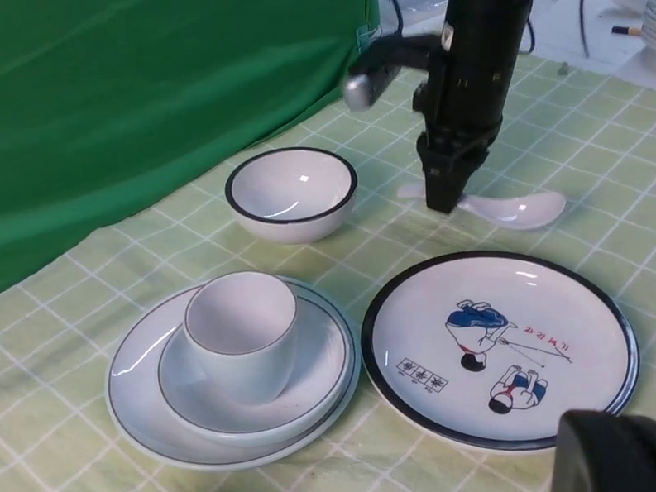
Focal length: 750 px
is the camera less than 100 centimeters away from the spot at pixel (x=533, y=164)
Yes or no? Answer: Yes
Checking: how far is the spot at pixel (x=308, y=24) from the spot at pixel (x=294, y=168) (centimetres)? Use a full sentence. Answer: From the spot at pixel (x=308, y=24) to the spot at pixel (x=294, y=168) it is 21.0 centimeters.
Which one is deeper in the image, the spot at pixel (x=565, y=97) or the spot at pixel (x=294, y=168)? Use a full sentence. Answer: Comparing how far the spot at pixel (x=294, y=168) and the spot at pixel (x=565, y=97) are from the camera, the farther is the spot at pixel (x=565, y=97).
